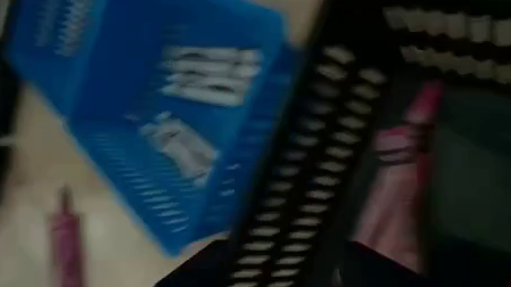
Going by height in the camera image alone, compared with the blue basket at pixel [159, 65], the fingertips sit lower.
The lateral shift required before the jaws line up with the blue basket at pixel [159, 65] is 78 mm to the left.
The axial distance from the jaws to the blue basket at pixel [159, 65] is 178 mm.
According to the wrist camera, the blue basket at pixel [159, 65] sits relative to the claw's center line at 52 mm up.
